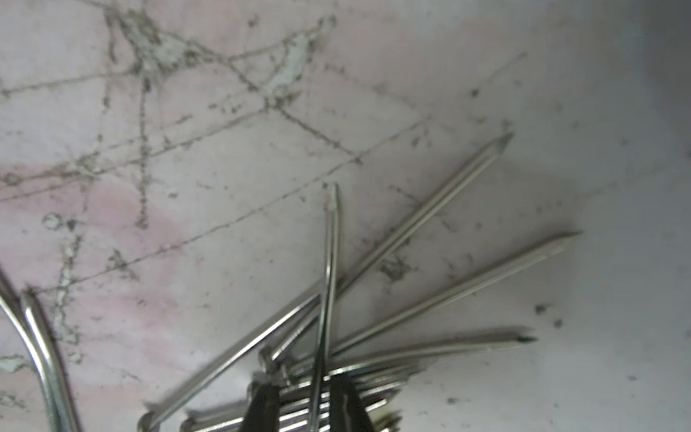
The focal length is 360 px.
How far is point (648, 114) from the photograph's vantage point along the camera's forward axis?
0.076 meters

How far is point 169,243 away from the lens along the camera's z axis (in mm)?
81

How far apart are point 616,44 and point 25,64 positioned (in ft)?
0.365

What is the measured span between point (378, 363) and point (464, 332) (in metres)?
0.023

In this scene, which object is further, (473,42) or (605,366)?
(605,366)

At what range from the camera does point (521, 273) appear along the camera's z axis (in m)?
0.090

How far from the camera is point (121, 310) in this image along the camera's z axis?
89mm

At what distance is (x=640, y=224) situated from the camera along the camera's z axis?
86 millimetres

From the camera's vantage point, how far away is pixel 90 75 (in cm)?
6.4

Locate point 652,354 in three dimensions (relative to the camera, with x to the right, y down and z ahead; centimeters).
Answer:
(7.6, 3.2, 10.3)

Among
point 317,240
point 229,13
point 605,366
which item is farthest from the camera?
point 605,366

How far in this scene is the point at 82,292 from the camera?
0.086m

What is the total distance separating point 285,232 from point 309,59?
3.5 cm

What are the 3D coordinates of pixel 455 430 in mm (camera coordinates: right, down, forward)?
(31, 58, 113)

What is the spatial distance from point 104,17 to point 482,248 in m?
0.089

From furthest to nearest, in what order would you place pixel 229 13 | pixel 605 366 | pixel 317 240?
pixel 605 366, pixel 317 240, pixel 229 13

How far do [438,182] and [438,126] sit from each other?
0.011 meters

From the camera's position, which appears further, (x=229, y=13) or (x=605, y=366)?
(x=605, y=366)

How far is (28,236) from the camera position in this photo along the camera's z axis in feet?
0.256

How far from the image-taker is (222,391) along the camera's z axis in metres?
0.102

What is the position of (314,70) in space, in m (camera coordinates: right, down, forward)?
(-0.006, -0.026, 0.067)

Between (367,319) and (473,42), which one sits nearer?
(473,42)

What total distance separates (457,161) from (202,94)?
5.3 centimetres
